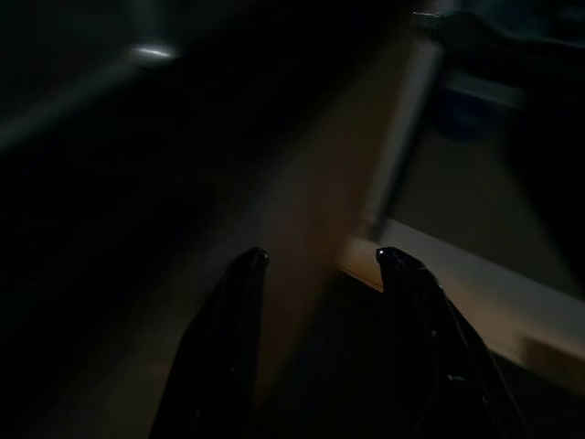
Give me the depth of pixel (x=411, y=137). roughly 91.2 cm
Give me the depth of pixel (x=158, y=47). roughly 64.4 cm
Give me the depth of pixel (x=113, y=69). roughly 62.0 cm
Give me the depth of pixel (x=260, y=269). roughly 10.1 cm
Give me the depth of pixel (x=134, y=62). roughly 64.7 cm
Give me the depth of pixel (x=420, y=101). roughly 86.1 cm
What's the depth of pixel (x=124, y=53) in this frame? roughly 62.3 cm
